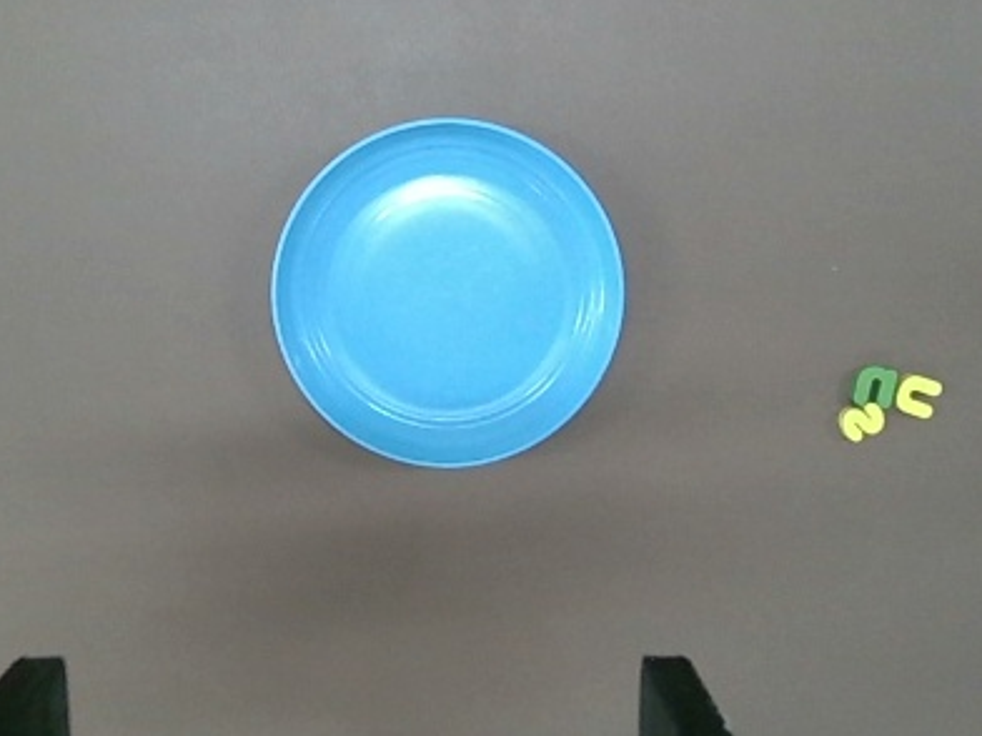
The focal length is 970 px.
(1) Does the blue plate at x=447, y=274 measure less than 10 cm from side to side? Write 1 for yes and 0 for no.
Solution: 0
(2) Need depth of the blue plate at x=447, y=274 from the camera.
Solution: 56.4 cm
